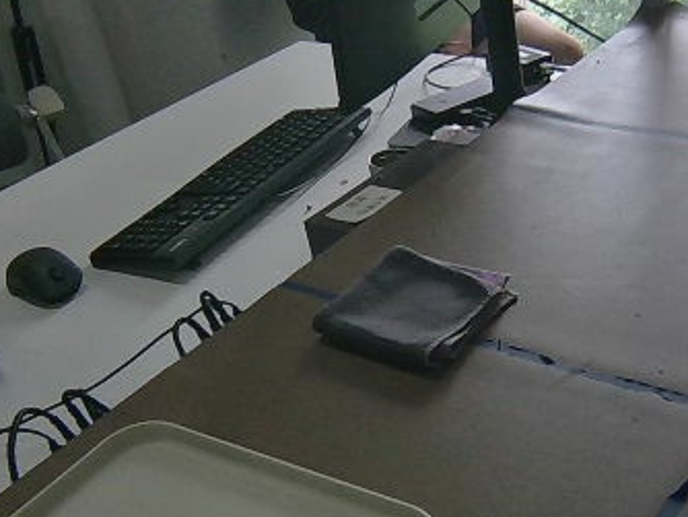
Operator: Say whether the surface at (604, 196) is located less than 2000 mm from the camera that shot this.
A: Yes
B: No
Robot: A
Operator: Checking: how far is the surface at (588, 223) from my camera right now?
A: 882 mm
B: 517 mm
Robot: A
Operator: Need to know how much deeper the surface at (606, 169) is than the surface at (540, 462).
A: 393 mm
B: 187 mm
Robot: A
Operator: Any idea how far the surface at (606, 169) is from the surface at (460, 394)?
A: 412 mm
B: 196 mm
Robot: A
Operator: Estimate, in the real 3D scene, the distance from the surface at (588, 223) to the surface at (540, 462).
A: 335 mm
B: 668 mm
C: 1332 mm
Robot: A
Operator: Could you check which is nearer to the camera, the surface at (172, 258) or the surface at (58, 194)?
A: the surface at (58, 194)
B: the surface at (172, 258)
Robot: B
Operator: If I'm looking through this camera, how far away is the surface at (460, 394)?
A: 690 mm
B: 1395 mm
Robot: A
